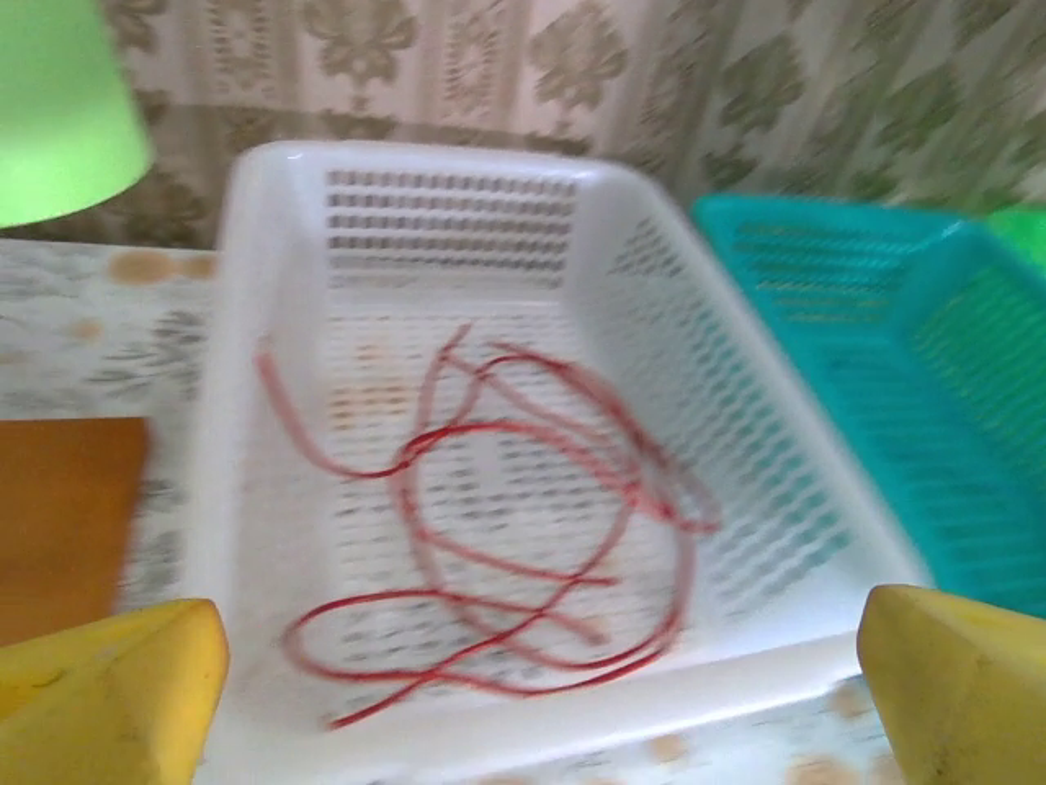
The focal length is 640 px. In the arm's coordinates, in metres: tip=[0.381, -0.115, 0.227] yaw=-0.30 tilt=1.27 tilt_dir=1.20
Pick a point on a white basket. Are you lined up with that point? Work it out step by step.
White basket: pixel (365, 249)
Where the gripper would land if it went straight down: below the image
Offset right in the image ≈ -0.083 m
Offset up in the image ≈ 0.330 m
Image right, in the arm's axes = (cos(yaw), sin(yaw)) = (cos(-0.30), sin(-0.30)) = (0.955, -0.296)
Image up, in the arm's axes = (-sin(yaw), cos(yaw)) = (0.296, 0.955)
Move = offset right · image right + offset up · image up = -0.083 · (0.955, -0.296) + 0.330 · (0.296, 0.955) = (0.018, 0.340) m
Goal = tip + move = (0.381, -0.115) + (0.018, 0.340) = (0.399, 0.225) m
Distance to move = √(0.018² + 0.340²) = 0.340 m
Lined up (within 0.02 m)? 0.340 ≥ 0.02, so no
